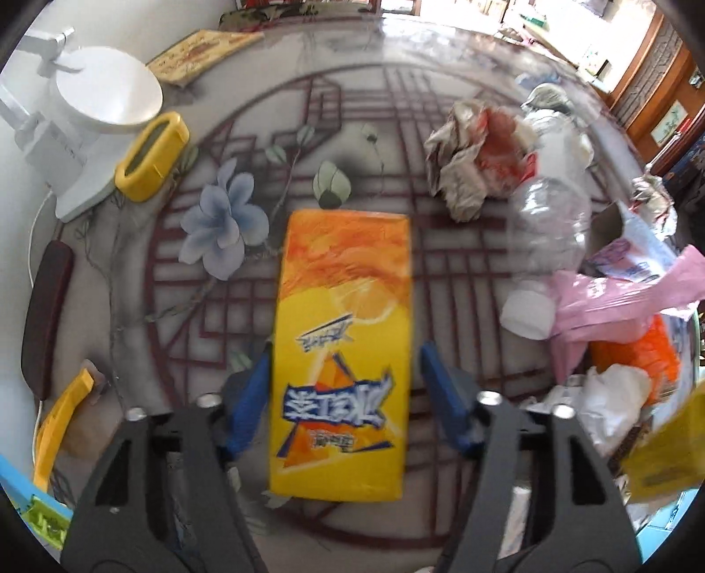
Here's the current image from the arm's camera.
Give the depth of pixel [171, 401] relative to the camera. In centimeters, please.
12.7 cm
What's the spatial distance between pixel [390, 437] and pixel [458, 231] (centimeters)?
12.7 cm
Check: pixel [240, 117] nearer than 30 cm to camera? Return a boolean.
true
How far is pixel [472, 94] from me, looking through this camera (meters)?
0.216 m
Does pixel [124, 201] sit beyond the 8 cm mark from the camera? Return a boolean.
true
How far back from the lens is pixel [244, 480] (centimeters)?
11.4 cm
